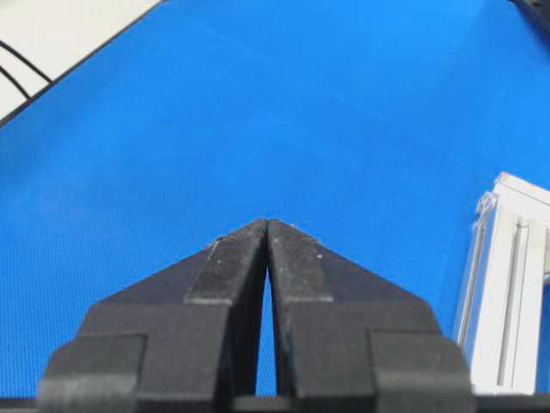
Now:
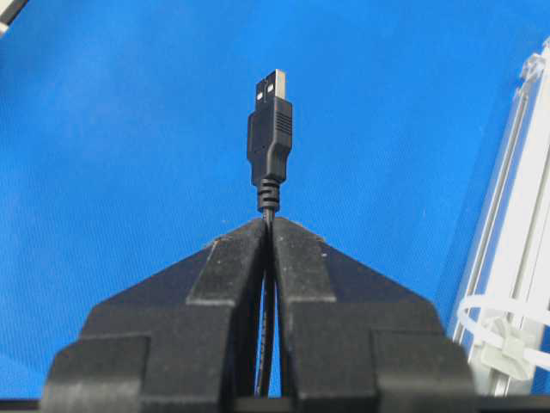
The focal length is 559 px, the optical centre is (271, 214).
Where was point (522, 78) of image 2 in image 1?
[477, 214]
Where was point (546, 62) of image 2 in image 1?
[499, 195]
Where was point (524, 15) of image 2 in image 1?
[475, 163]
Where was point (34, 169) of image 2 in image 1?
out of view
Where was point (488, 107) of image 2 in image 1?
[449, 236]
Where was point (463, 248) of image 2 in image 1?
hidden
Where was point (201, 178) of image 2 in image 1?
hidden
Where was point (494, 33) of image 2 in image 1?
[449, 175]
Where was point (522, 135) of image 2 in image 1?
[483, 255]
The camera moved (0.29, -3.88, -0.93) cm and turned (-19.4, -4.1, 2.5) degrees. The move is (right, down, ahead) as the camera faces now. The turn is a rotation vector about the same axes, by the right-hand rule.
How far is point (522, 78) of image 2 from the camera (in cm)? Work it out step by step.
Same point in image 1: (477, 214)
Lens distortion: small
Corrected for the turn = (477, 214) rotated by (19.4, 4.1, -2.5) degrees = (535, 3)
Parallax in y = 3 - 78 = -75 px
Pixels from centre = 3 - 214 = -211 px
Depth = (focal length * move down - pixels from centre * move ahead) / parallax = (559 * (-3.88) - (-211) * (-0.93)) / (-75) = (-2168.92 - 196.23) / (-75) = -2365.15 / (-75) = 31.5 cm
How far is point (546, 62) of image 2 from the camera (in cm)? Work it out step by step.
Same point in image 1: (499, 195)
Lens distortion: small
Corrected for the turn = (499, 195) rotated by (19.4, 4.1, -2.5) degrees = (562, -21)
Parallax in y = -21 - 62 = -83 px
Pixels from centre = -21 - 214 = -235 px
Depth = (focal length * move down - pixels from centre * move ahead) / parallax = (559 * (-3.88) - (-235) * (-0.93)) / (-83) = (-2168.92 - 218.55) / (-83) = -2387.47 / (-83) = 28.8 cm
